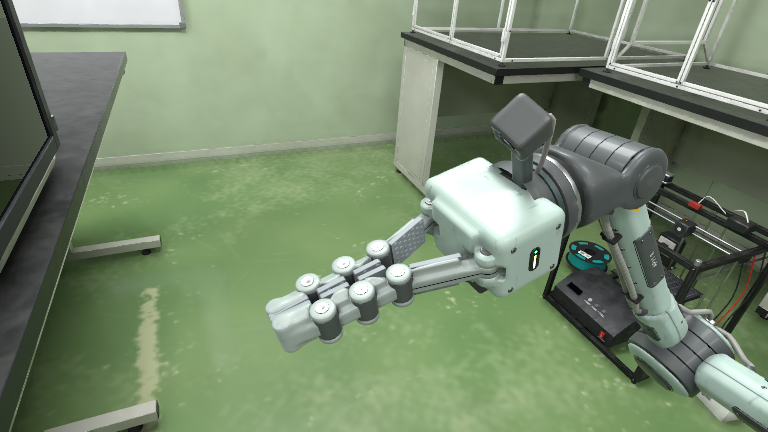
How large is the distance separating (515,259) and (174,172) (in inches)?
115.04

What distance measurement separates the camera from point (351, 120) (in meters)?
3.234

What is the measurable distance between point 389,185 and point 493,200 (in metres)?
2.569

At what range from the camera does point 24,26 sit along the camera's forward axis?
222.9 centimetres

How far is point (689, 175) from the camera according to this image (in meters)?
2.500

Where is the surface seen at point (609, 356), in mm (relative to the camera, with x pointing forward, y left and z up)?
(1660, -865, -539)

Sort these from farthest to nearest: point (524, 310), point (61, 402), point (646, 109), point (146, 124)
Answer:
point (146, 124) → point (646, 109) → point (524, 310) → point (61, 402)

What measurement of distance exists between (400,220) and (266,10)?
5.020 ft

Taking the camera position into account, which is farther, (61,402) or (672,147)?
(672,147)

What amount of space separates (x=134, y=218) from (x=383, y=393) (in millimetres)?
1665

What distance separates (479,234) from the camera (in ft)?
0.835

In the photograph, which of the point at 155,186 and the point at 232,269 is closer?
the point at 232,269

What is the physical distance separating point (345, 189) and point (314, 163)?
17.35 inches

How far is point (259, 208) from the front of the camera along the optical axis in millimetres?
2471

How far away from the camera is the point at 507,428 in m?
1.397

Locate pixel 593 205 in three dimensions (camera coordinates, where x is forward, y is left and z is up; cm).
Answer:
(28.4, -13.8, 0.7)

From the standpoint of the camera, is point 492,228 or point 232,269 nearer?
point 492,228

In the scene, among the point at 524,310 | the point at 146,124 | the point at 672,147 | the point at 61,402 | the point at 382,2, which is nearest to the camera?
the point at 61,402

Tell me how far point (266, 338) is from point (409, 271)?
60.56 inches

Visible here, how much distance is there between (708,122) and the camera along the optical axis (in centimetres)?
154.1

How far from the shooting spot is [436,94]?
240.4cm

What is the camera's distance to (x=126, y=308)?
68.38 inches

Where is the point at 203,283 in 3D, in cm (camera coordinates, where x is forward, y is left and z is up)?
(189.5, 79.1, -29.6)
